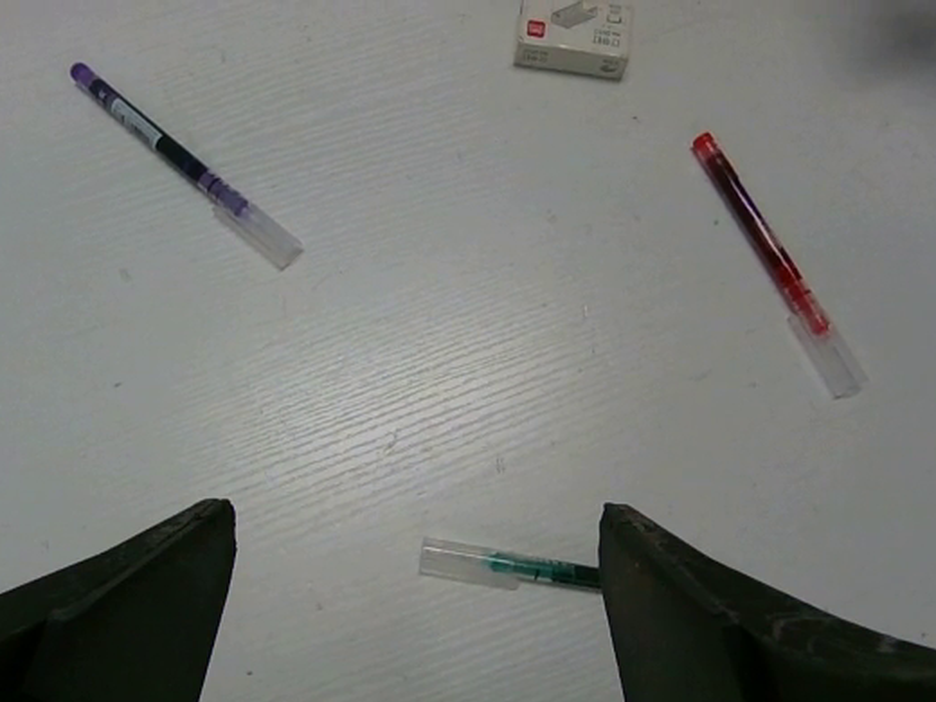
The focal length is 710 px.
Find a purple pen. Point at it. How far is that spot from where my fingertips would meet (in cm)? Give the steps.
Where the fingertips would meet: pixel (412, 518), depth ≈ 14.9 cm
Purple pen: pixel (233, 207), depth ≈ 32.8 cm
Forward = object depth - fingertip depth = 32.8 - 14.9 = 17.9 cm
Right of the fingertips ≈ -9.0 cm
Down from the fingertips ≈ -12.4 cm
Distance = √(forward² + right² + down²) = √(17.9² + (-9.0)² + (-12.4)²) = 23.6 cm
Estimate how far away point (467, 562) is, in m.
0.305
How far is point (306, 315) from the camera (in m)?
0.322
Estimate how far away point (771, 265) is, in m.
0.334
